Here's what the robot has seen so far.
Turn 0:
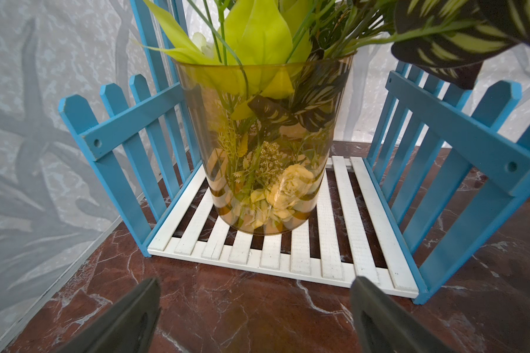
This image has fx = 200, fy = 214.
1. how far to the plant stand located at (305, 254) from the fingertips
About 12.9 cm.
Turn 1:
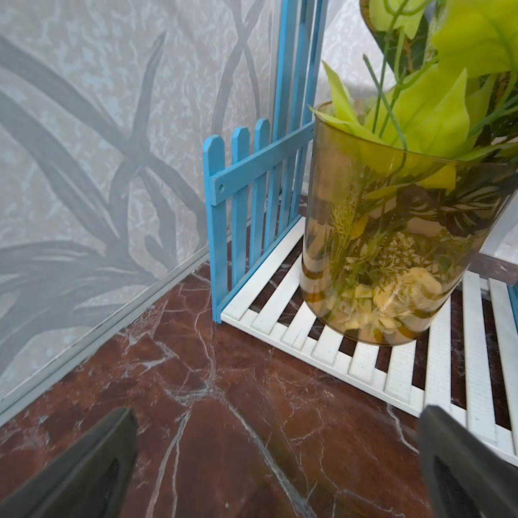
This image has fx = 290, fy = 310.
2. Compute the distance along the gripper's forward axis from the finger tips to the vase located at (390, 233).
About 13.4 cm.
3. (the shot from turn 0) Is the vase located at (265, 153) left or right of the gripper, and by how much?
1.1 cm right.
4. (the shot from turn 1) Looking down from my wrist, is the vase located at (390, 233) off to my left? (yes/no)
No.
